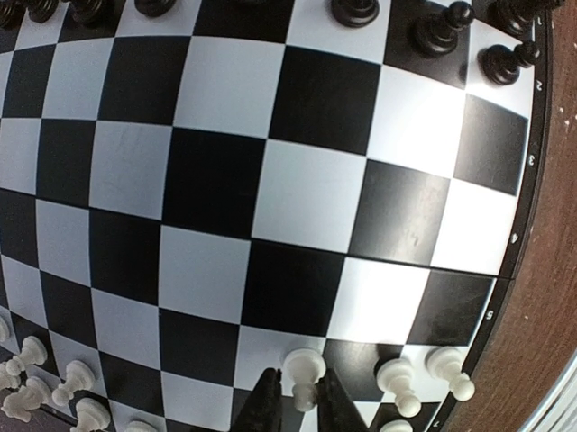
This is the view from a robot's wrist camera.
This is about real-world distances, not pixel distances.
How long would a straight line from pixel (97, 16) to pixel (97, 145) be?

They're about 51mm apart.

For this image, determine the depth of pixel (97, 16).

It's about 78mm away.

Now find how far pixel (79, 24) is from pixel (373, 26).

That's roughly 111mm.

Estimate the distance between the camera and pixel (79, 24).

Depth: 80mm.

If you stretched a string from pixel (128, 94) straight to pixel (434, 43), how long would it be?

103mm or so.

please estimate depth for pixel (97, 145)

Somewhere near 90mm.

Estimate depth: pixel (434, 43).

About 79mm.

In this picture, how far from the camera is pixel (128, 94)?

87mm from the camera.

